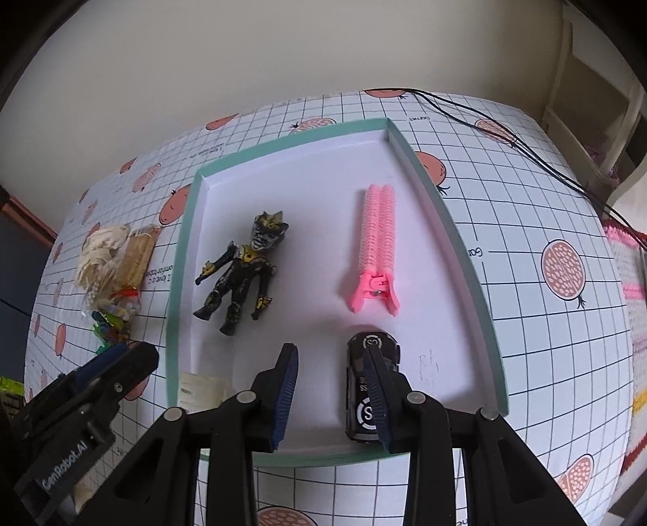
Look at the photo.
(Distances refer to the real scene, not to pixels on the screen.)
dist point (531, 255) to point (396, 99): 29.6 centimetres.
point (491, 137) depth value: 23.5 centimetres.
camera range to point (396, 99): 29.2 centimetres.
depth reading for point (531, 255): 17.1 centimetres.
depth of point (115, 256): 26.8 centimetres.
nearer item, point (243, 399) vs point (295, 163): Point (243, 399).
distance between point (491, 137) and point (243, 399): 37.8 centimetres.
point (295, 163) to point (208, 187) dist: 11.3 centimetres.
